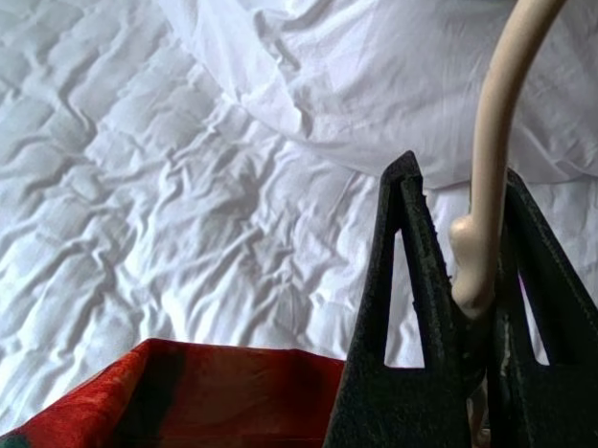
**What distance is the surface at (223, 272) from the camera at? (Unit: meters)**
Approximately 0.832 m

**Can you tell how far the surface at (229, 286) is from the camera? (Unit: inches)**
Approximately 32.3 in

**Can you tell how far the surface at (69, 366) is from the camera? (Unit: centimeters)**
Approximately 74.9 cm

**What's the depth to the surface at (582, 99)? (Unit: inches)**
Approximately 34.1 in

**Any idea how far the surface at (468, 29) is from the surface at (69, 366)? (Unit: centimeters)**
Approximately 64.9 cm

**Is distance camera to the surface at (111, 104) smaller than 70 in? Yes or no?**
Yes

